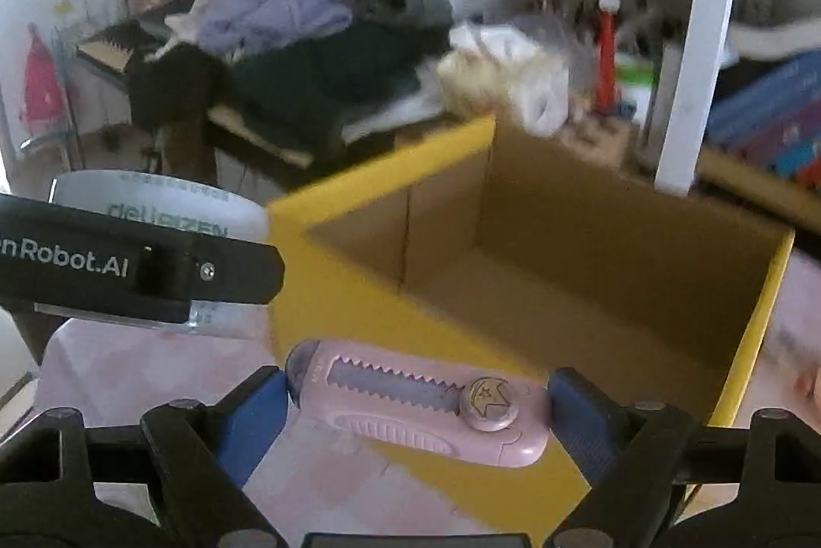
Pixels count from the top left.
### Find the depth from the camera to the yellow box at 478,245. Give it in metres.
Looks like 0.485 m.

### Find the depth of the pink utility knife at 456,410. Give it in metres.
Looks like 0.125 m.

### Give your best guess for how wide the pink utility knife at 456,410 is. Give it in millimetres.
21 mm wide.

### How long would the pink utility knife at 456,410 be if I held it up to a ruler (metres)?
About 0.062 m.

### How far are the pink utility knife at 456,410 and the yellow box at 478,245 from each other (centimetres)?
It comes to 36.4 cm.

